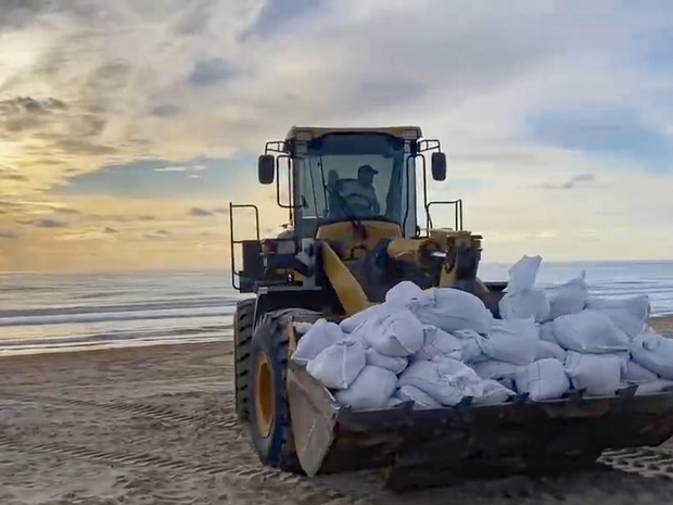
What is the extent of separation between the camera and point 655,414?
5.55 m

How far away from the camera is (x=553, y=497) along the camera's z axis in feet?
19.9

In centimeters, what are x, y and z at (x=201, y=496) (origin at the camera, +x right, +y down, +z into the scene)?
(-100, 182, 639)

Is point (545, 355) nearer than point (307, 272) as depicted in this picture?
Yes

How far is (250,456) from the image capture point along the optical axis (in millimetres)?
7595

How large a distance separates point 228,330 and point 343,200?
17499 millimetres

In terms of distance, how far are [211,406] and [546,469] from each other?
519 centimetres

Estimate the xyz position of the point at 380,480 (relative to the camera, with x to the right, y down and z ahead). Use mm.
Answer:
(327, 1700, 6470)

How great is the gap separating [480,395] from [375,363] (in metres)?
0.66

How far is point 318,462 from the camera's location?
538 cm

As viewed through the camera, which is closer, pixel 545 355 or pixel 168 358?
pixel 545 355

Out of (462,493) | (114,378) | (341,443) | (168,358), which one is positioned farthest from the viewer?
(168,358)

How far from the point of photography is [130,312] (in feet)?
111

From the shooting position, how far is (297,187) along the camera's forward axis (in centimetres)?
880

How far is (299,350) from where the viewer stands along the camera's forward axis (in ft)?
19.0

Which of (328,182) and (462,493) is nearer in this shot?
(462,493)

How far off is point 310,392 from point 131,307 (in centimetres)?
3219

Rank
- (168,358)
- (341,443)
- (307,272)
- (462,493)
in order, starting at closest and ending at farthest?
1. (341,443)
2. (462,493)
3. (307,272)
4. (168,358)

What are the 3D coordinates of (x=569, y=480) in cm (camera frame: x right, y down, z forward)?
(171, 168, 646)

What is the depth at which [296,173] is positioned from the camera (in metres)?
8.77

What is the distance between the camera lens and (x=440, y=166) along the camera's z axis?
9.03 meters

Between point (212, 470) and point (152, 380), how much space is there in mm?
7025

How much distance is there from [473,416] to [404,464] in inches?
24.2
